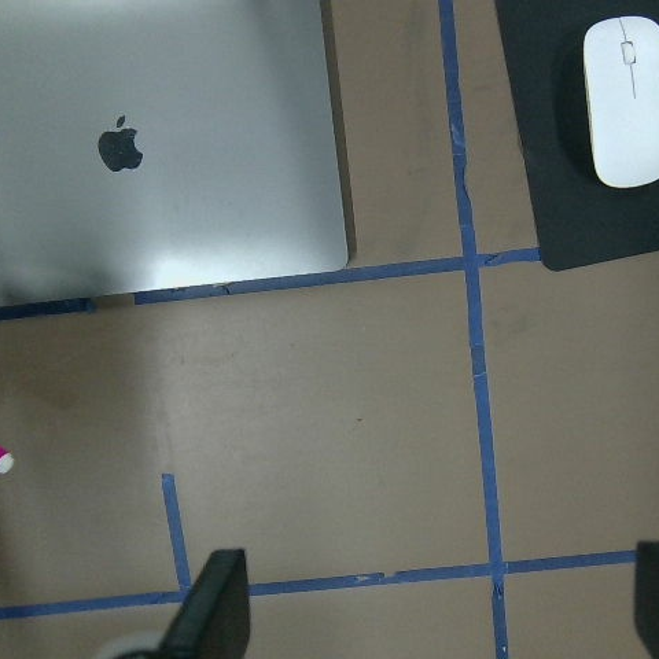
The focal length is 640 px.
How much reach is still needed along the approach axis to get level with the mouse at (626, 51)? about 0.285 metres
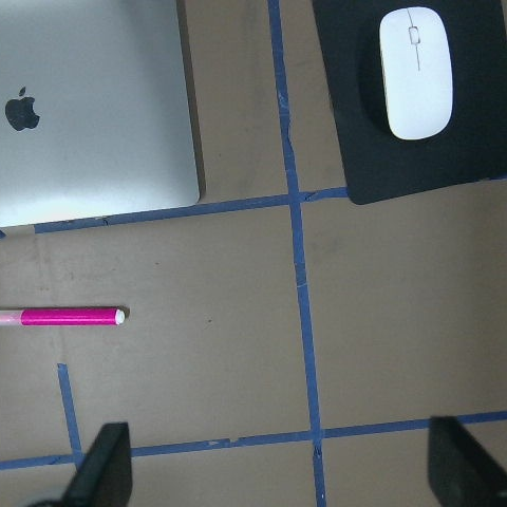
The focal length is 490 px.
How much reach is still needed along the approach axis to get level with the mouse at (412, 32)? about 0.283 metres
